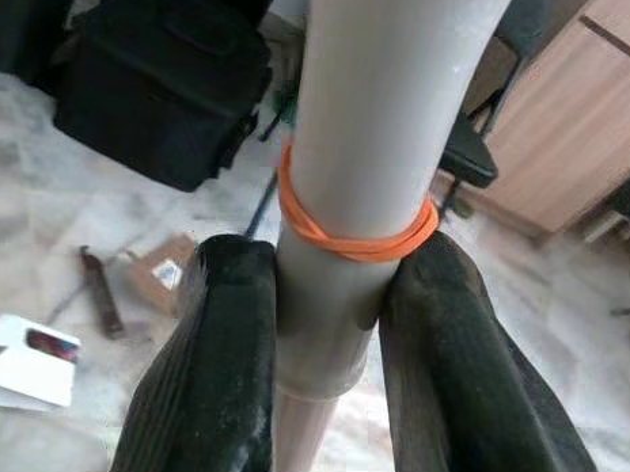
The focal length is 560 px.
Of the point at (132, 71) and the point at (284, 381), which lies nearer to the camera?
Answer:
The point at (284, 381)
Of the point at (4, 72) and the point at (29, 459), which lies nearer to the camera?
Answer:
The point at (29, 459)
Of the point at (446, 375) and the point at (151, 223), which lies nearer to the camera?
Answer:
The point at (446, 375)
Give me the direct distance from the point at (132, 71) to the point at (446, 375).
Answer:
40.6 in
